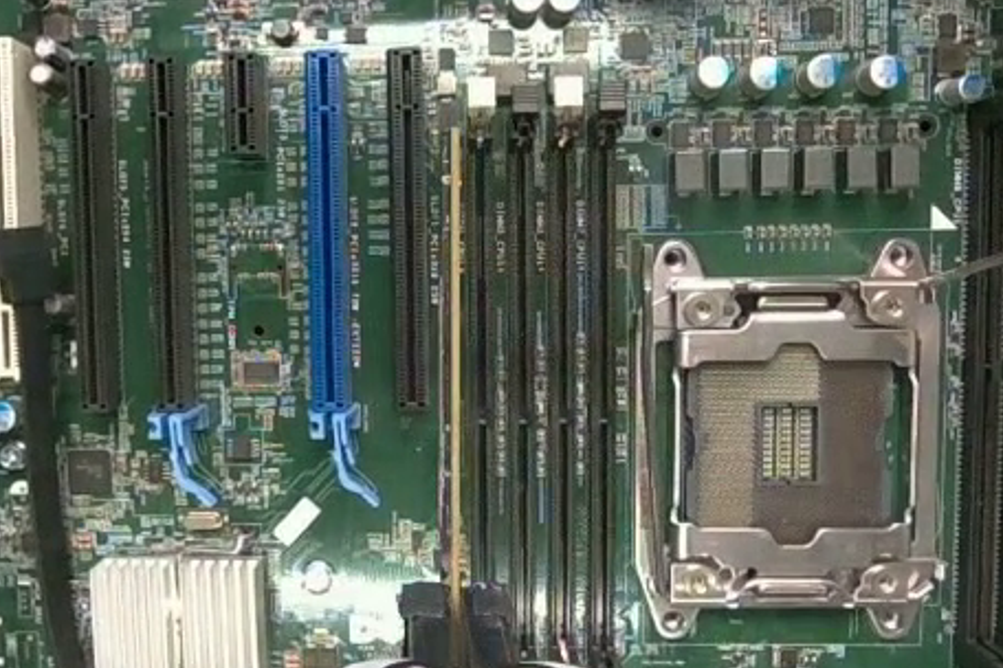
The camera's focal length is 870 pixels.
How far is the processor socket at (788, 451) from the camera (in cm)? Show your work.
Real size ≈ 8.3 cm
Edge pixels: (787, 281), (790, 608)
Size in the image = √((790 - 787)² + (608 - 281)²) = 327 px
Depth = focal length · real size / size in the image = 870 · 8.3 / 327 = 22.1 cm
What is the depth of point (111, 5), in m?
0.225
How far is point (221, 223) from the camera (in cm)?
22.6
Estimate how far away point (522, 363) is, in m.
0.222
